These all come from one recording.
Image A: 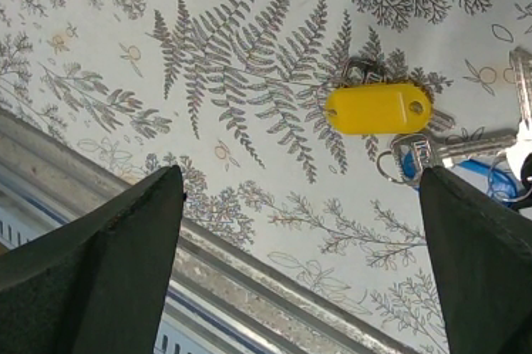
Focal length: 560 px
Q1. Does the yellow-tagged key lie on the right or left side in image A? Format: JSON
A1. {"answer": "right"}

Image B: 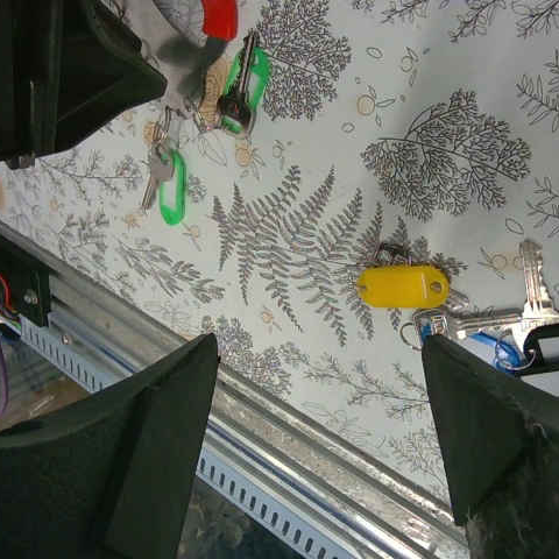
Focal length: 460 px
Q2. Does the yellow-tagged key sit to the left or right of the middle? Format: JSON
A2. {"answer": "right"}

